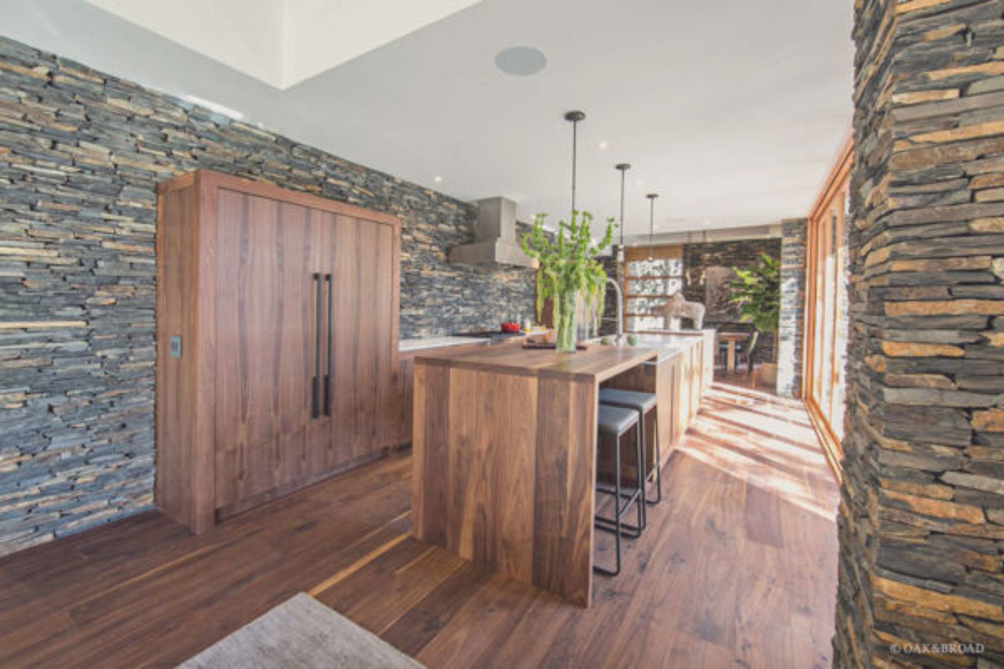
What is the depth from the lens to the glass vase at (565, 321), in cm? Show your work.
Opposite edges: (565, 290), (565, 352)
True size across the line of sight ~ 34.8 cm
Size in pixels = 352 - 290 = 62 px
Focal length ~ 430 px
Distance from the camera = focal length * true size / size in pixels = 430 * 34.8 / 62 = 241.4 cm
